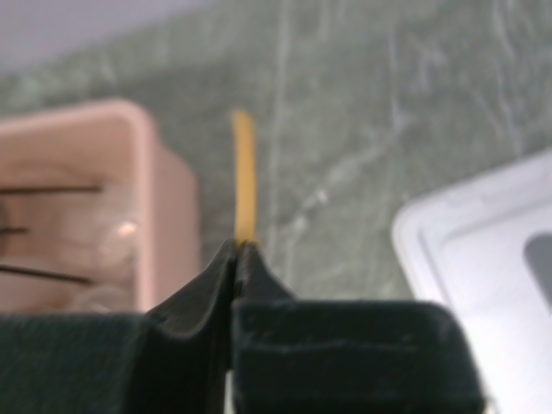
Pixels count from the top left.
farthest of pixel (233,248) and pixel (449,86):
pixel (449,86)
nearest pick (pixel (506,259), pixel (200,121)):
pixel (506,259)
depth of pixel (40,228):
435 millimeters
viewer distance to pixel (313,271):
367 millimeters
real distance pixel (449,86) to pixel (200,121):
254 millimeters
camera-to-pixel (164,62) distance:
428 millimeters
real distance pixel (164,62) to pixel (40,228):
248 millimeters
